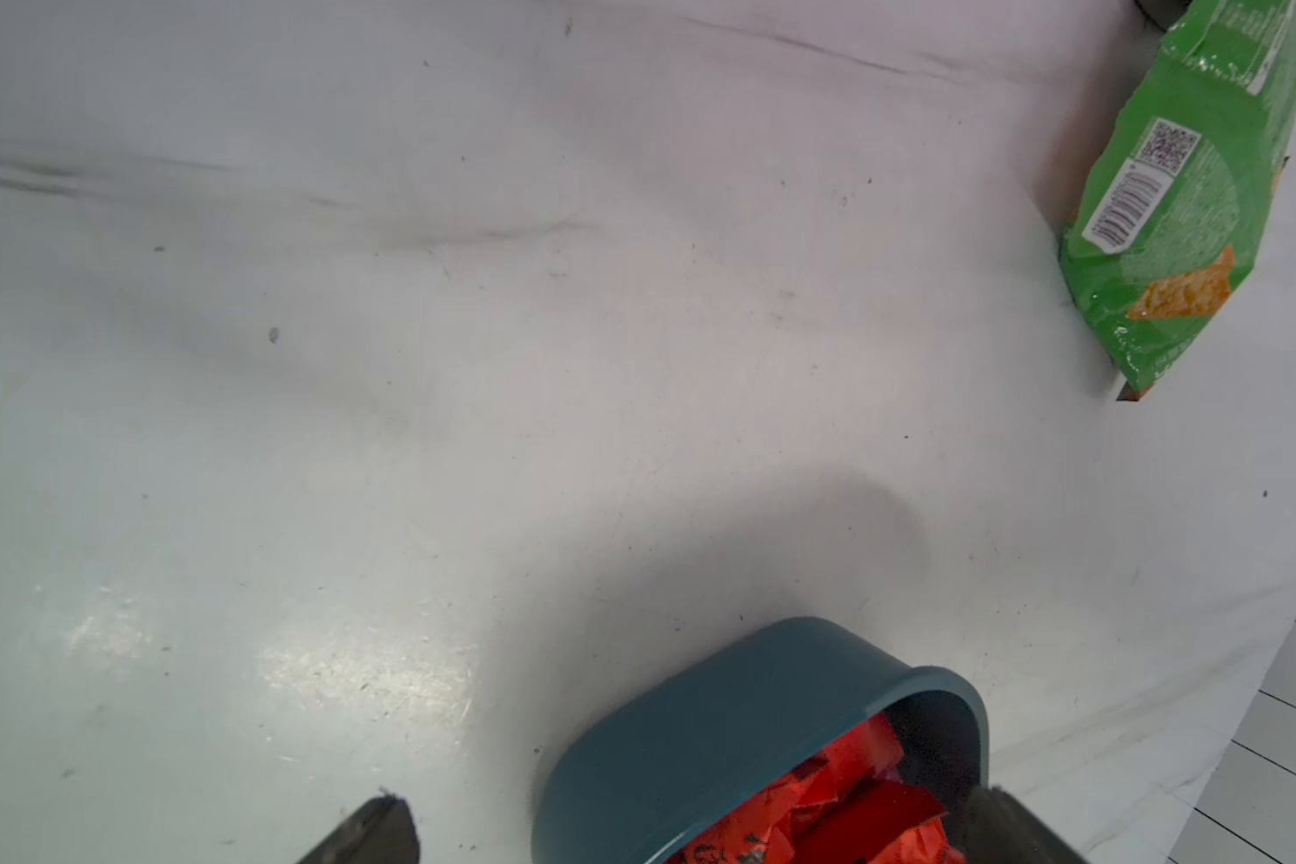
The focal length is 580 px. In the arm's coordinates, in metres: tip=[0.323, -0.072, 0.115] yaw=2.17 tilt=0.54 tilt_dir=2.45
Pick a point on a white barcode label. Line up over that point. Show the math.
White barcode label: at (1144, 180)
Spot straight below the gripper: (496, 571)
Error right in the picture ~ 0.233 m
Error up in the picture ~ 0.107 m
Picture right, in the arm's axes = (cos(yaw), sin(yaw)) = (cos(2.17), sin(2.17)) = (-0.564, 0.826)
Picture up, in the arm's axes = (-sin(yaw), cos(yaw)) = (-0.826, -0.564)
Move = error right * picture right + error up * picture up = 0.233 * (-0.564, 0.826) + 0.107 * (-0.826, -0.564) = (-0.220, 0.132) m
New position = tip + move = (0.323, -0.072) + (-0.220, 0.132) = (0.103, 0.060) m
Length of the move = sqrt((-0.220)**2 + 0.132**2) = 0.257 m
Lined up before moving (within 0.02 m)? 0.257 >= 0.02, so no
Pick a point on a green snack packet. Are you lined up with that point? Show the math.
Green snack packet: at (1161, 241)
Spot straight below the gripper: (496, 571)
Error right in the picture ~ 0.243 m
Error up in the picture ~ 0.087 m
Picture right, in the arm's axes = (cos(yaw), sin(yaw)) = (cos(2.17), sin(2.17)) = (-0.564, 0.826)
Picture up, in the arm's axes = (-sin(yaw), cos(yaw)) = (-0.826, -0.564)
Move = error right * picture right + error up * picture up = 0.243 * (-0.564, 0.826) + 0.087 * (-0.826, -0.564) = (-0.209, 0.152) m
New position = tip + move = (0.323, -0.072) + (-0.209, 0.152) = (0.114, 0.080) m
Length of the move = sqrt((-0.209)**2 + 0.152**2) = 0.258 m
Lined up (within 0.02 m)? 0.258 >= 0.02, so no
